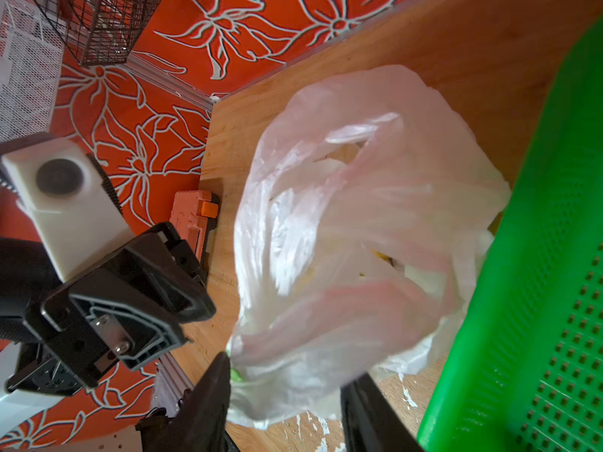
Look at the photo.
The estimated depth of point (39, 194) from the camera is 132 millimetres.
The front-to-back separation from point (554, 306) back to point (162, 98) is 486 millimetres.
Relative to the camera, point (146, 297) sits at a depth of 148 millimetres.
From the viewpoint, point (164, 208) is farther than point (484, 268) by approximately 563 millimetres.
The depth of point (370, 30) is 400 millimetres.
